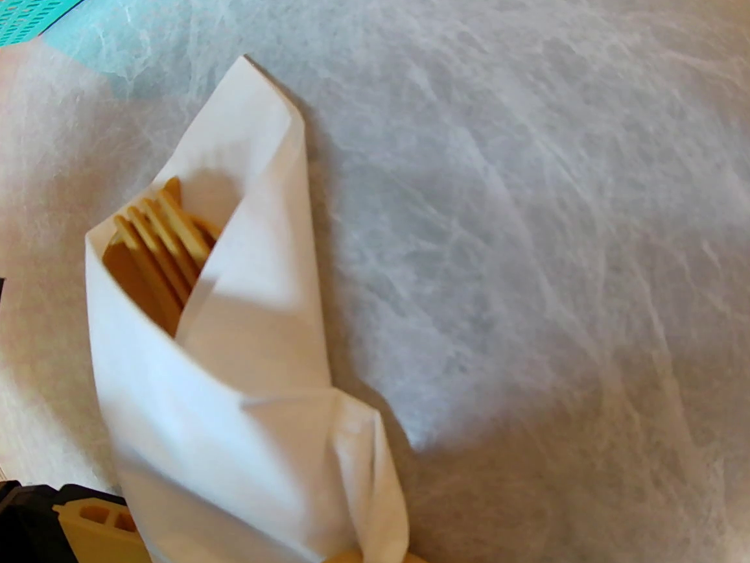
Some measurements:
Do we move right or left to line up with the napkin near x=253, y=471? left
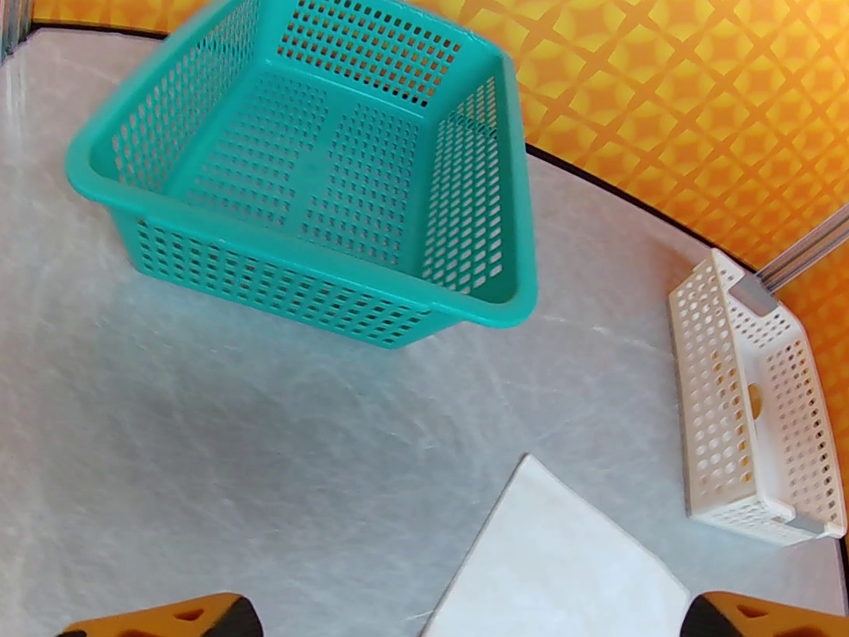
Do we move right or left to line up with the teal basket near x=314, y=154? left
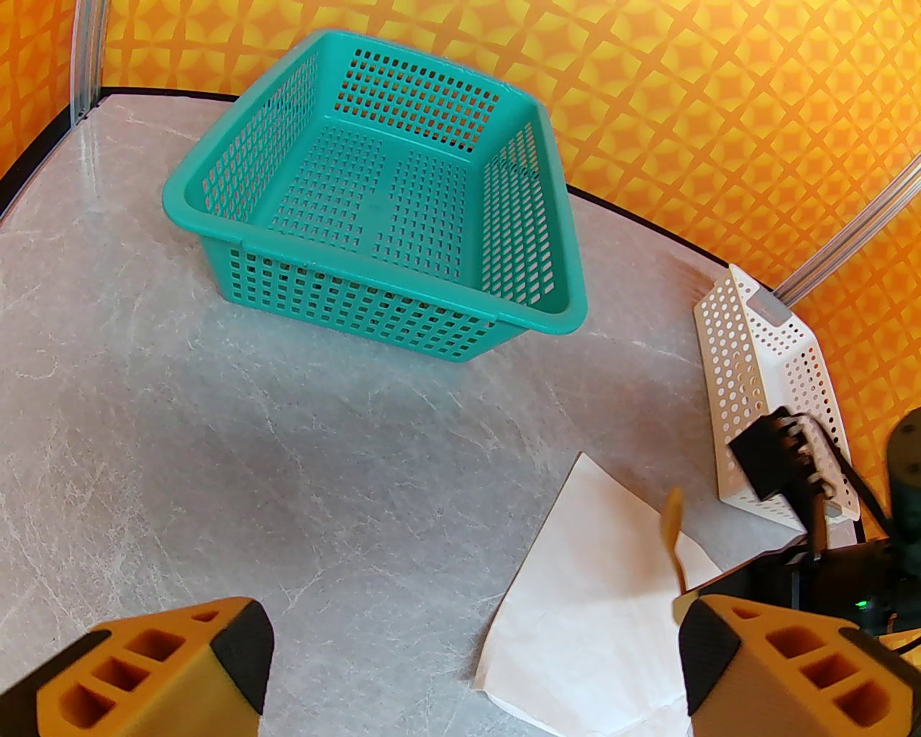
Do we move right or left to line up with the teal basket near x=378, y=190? left
